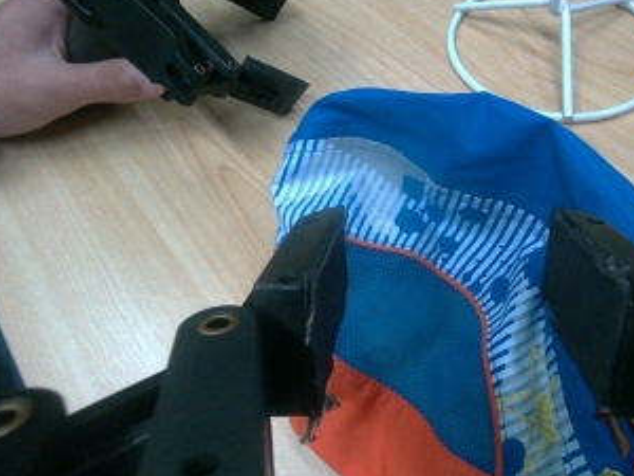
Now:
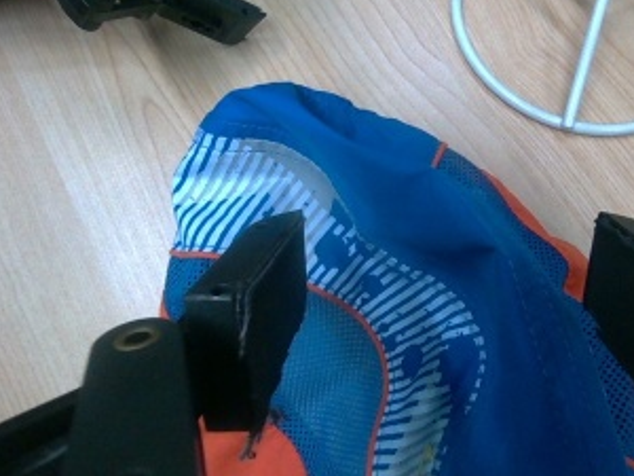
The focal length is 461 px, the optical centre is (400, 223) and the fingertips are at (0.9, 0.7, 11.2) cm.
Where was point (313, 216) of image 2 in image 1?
[389, 196]
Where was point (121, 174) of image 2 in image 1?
[210, 224]
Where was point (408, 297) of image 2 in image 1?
[482, 242]
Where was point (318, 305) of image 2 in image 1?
[407, 267]
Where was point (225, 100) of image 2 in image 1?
[311, 109]
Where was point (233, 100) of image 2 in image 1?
[319, 107]
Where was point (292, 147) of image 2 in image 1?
[367, 137]
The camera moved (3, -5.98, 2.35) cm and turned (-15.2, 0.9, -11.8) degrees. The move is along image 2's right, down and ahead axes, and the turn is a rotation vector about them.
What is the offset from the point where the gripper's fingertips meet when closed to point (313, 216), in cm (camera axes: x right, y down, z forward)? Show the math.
Same point in image 1: (389, 196)
Lens distortion: small
Without the rotation = (389, 196) rotated by (15.2, -0.9, 11.8) degrees = (400, 67)
Shift in y = 67 − 216 = -149 px
Pixels from centre = 67 − 223 = -156 px
Depth = (focal length × move down − pixels from centre × move ahead) ÷ shift = (461 × (-5.98) − (-156) × 2.35) ÷ (-149) = (-2756.78 − (-366.6)) ÷ (-149) = -2390.18 ÷ (-149) = 16.0 cm
Right of the camera = (x − centre x) × depth ÷ focal length = (313 − 400) × 16.0 ÷ 461 = -3.0 cm
Down from the camera = (y − centre y) × depth ÷ focal length = (216 − 223) × 16.0 ÷ 461 = -0.2 cm
From the fingertips = (right, down, depth) − fingertips = (-3.0, -0.2, 16.0) − (0.9, 0.7, 11.2) = (-3.9, -0.9, 4.8) cm
Would closing now pinch that exact spot? no
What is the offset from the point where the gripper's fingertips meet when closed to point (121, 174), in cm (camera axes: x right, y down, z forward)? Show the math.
Same point in image 1: (210, 224)
Lens distortion: small
Without the rotation = (210, 224) rotated by (15.2, -0.9, 11.8) degrees = (209, 57)
Shift in y = 57 − 174 = -117 px
Pixels from centre = 57 − 223 = -166 px
Depth = (focal length × move down − pixels from centre × move ahead) ÷ shift = (461 × (-5.98) − (-166) × 2.35) ÷ (-117) = (-2756.78 − (-390.1)) ÷ (-117) = -2366.68 ÷ (-117) = 20.2 cm
Right of the camera = (x − centre x) × depth ÷ focal length = (121 − 400) × 20.2 ÷ 461 = -12.2 cm
Down from the camera = (y − centre y) × depth ÷ focal length = (174 − 223) × 20.2 ÷ 461 = -2.1 cm
From the fingertips = (right, down, depth) − fingertips = (-12.2, -2.1, 20.2) − (0.9, 0.7, 11.2) = (-13.1, -2.8, 9.0) cm
Would closing now pinch that exact spot? no
